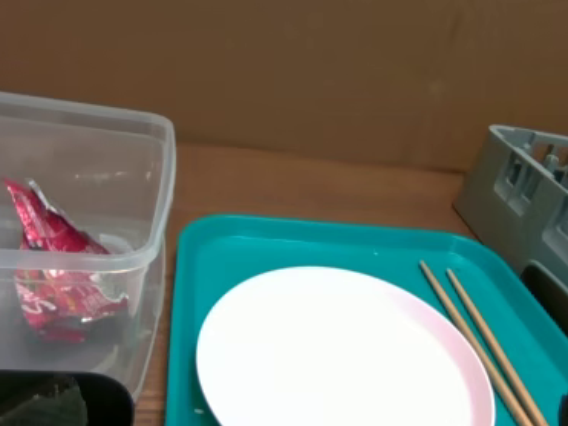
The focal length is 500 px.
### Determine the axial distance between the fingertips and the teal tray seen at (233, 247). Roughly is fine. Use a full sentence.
Along where the gripper points, the separation between its tips and the teal tray seen at (233, 247) is 12 in.

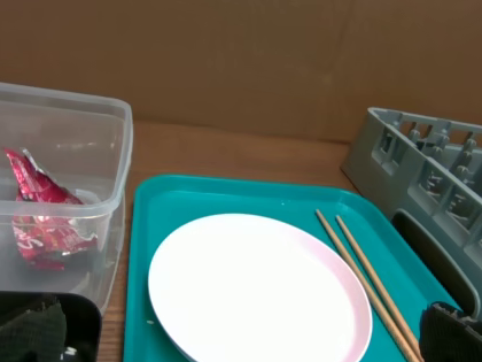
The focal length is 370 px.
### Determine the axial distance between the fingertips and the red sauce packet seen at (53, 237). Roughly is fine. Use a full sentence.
Along where the gripper points, the separation between its tips and the red sauce packet seen at (53, 237) is 5 in.

